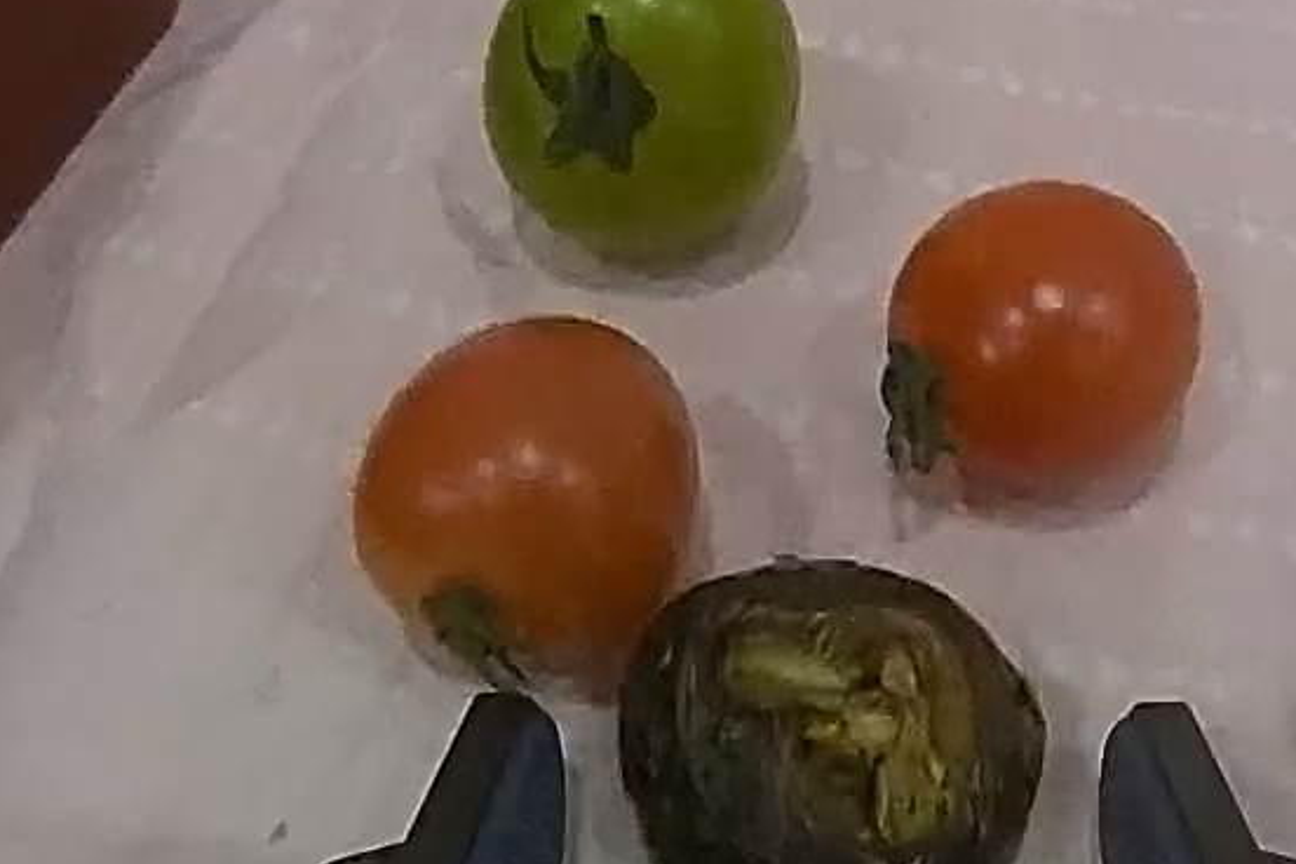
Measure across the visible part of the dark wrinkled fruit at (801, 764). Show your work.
True span: about 3.6 cm
Endpoints: (621, 764), (1041, 764)
Apparent span = 1041 - 621 = 420 px
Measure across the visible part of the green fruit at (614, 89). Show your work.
True span: about 3.5 cm
Endpoints: (484, 89), (797, 89)
Apparent span = 797 - 484 = 313 px
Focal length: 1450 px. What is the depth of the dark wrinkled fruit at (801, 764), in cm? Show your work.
Distance = focal length * true span / apparent span = 1450 * 3.6 / 420 = 12.4 cm
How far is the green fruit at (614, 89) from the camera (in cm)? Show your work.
Distance = focal length * true span / apparent span = 1450 * 3.5 / 313 = 16.2 cm
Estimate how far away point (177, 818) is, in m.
0.128
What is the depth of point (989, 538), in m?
0.147
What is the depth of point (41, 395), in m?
0.160
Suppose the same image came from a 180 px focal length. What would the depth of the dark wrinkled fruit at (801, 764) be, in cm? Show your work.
Distance = focal length * true span / apparent span = 180 * 3.6 / 420 = 1.5 cm
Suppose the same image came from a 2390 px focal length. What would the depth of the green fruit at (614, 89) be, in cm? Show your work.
Distance = focal length * true span / apparent span = 2390 * 3.5 / 313 = 26.7 cm
